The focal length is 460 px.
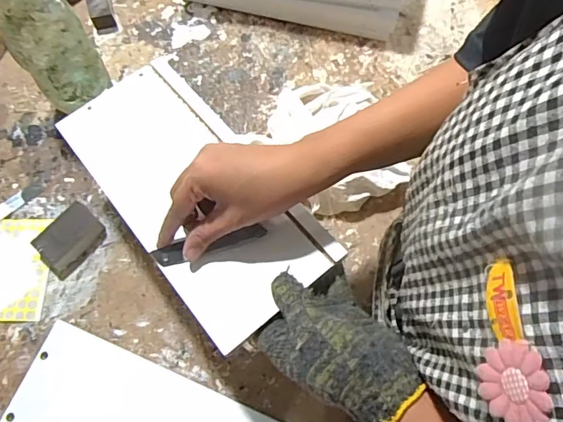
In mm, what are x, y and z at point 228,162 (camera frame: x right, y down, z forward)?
(-41, -37, 353)

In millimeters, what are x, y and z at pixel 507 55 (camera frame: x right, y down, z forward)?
(136, -94, 279)

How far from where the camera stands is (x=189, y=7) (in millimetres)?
641

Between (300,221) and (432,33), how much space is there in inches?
14.10

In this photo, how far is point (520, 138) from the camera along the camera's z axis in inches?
8.67

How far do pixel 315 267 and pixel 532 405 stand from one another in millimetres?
205

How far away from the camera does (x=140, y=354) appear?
0.484m

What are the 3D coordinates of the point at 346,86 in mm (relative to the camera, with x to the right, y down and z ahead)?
(80, -152, 567)

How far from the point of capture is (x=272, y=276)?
1.246 ft

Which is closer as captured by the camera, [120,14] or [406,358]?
[406,358]

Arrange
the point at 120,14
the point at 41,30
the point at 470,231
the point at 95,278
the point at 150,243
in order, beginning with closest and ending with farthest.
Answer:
the point at 470,231 → the point at 150,243 → the point at 41,30 → the point at 95,278 → the point at 120,14

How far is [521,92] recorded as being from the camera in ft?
0.749

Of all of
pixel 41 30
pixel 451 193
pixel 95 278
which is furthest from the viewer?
pixel 95 278

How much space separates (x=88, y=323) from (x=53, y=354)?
4.3cm

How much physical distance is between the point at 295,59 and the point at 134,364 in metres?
0.415

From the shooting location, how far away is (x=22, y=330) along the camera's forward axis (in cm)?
49.6

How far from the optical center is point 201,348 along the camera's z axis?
1.596 ft

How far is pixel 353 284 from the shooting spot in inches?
19.78

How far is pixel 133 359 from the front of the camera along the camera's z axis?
48.2 cm

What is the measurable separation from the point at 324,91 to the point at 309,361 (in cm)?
34.5

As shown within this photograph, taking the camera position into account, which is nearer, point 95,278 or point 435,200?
point 435,200

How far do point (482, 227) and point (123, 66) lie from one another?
0.532 metres
